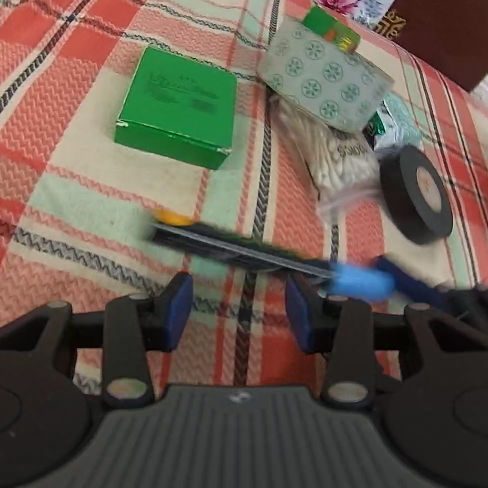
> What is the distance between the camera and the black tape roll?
~0.225 meters.
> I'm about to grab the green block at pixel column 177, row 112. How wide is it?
~0.055 meters.
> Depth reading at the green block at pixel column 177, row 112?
~0.180 meters.
